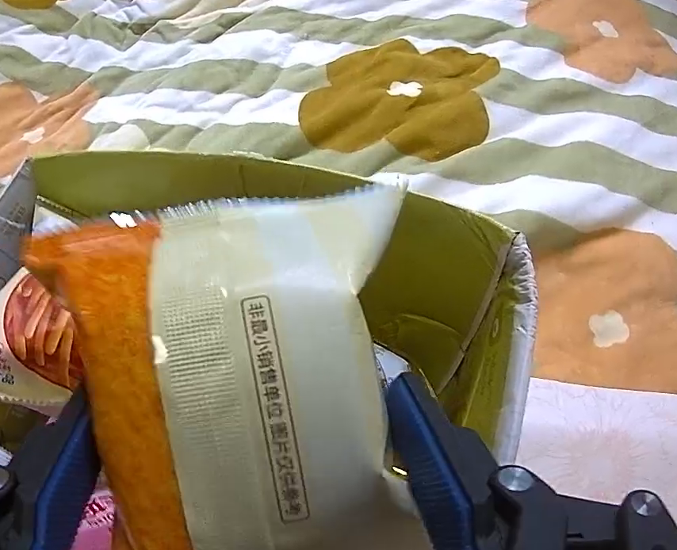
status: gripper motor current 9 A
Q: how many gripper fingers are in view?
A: two
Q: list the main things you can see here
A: snack packet, open box, gripper fingers, flowered bedding
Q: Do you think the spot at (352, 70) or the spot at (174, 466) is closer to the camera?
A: The spot at (174, 466)
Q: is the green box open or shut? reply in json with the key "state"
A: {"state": "open"}
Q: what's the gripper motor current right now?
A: 9 A
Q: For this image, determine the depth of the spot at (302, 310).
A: 3.7 in
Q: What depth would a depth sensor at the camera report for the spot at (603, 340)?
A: 17.9 in
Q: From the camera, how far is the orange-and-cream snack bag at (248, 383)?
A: 3.5 in
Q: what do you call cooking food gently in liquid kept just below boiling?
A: simmering
